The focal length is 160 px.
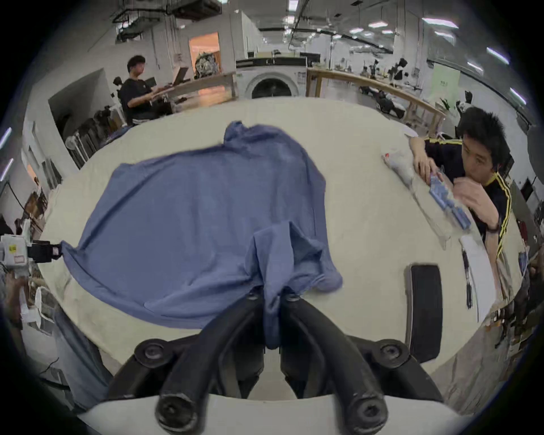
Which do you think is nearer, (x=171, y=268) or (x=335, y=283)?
(x=335, y=283)

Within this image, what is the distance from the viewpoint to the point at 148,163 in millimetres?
396

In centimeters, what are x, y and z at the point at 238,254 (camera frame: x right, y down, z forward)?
(-5.0, 5.4, 23.1)

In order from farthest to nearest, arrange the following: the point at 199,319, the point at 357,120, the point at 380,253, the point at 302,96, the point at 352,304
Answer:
the point at 302,96, the point at 357,120, the point at 380,253, the point at 352,304, the point at 199,319

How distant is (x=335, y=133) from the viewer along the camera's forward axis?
0.456 m

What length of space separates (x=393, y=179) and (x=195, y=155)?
0.523 m

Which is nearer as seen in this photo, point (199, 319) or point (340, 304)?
point (199, 319)

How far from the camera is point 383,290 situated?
0.183m

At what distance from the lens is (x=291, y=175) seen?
314mm

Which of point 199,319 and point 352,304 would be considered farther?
point 352,304

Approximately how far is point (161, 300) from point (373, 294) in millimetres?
297

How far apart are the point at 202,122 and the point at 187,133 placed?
0.106m

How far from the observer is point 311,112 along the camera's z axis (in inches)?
23.24

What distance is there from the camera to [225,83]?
1.160 meters

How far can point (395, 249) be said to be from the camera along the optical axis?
0.217 metres

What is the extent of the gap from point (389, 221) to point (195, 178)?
41.9cm

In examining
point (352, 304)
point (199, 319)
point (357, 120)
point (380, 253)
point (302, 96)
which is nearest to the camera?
point (199, 319)

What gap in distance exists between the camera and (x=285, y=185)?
0.995 feet

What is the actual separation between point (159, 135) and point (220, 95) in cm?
141.3

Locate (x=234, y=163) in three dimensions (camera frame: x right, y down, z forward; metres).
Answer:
(-0.087, -0.125, 0.355)

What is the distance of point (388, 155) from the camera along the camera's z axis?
0.345m

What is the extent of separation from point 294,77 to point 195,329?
1.569m

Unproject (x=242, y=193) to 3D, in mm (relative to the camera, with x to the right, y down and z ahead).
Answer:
(-57, -47, 304)
